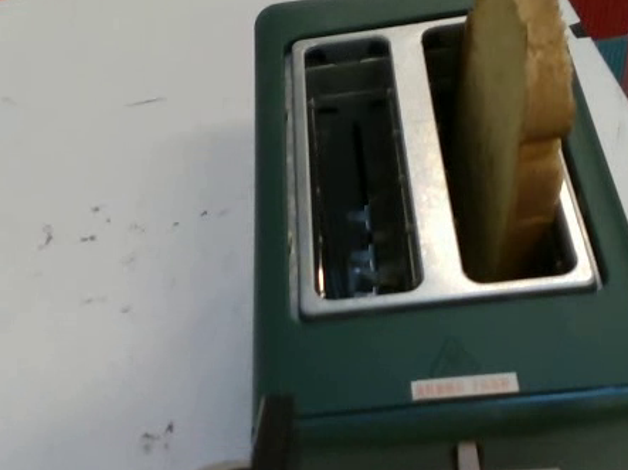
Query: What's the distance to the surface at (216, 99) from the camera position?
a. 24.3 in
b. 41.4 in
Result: a. 24.3 in
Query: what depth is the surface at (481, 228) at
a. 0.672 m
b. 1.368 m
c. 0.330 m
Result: c. 0.330 m
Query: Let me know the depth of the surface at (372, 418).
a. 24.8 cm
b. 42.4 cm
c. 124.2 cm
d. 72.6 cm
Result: a. 24.8 cm
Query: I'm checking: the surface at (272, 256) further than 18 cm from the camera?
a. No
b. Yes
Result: b. Yes
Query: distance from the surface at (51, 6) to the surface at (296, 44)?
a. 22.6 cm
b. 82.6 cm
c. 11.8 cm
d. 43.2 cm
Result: d. 43.2 cm
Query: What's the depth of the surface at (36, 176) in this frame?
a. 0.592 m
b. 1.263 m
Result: a. 0.592 m
